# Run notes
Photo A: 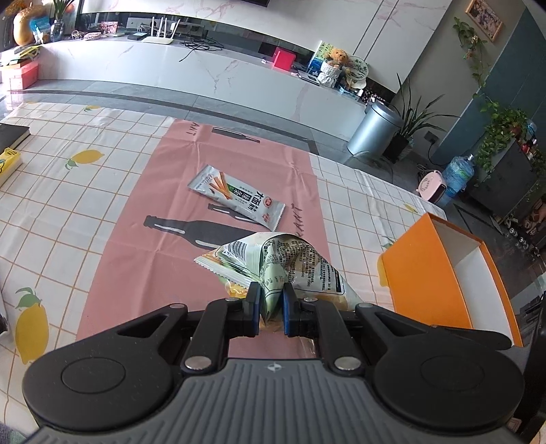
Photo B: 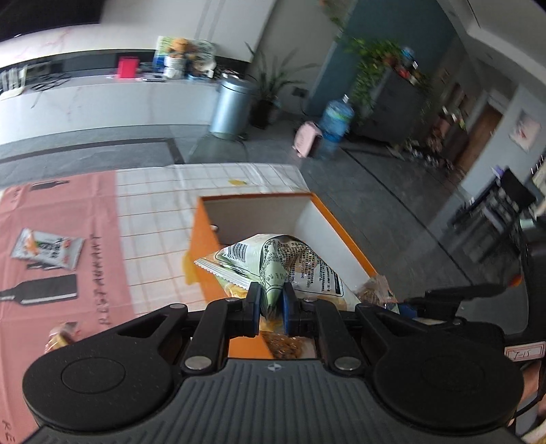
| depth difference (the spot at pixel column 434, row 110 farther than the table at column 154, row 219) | 285.8 cm. |
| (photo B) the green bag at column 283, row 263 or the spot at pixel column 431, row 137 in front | The green bag at column 283, row 263. |
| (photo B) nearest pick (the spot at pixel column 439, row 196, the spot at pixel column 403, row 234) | The spot at pixel column 403, row 234. |
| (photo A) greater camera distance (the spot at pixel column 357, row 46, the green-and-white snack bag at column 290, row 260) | The spot at pixel column 357, row 46. |
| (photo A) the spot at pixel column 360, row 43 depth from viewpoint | 138.7 cm. |
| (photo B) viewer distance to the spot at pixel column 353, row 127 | 249.3 cm. |
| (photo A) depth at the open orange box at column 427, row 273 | 30.2 cm. |
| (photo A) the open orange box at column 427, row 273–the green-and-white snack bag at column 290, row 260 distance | 25.4 cm. |
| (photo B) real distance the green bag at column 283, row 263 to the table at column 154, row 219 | 35.5 cm. |
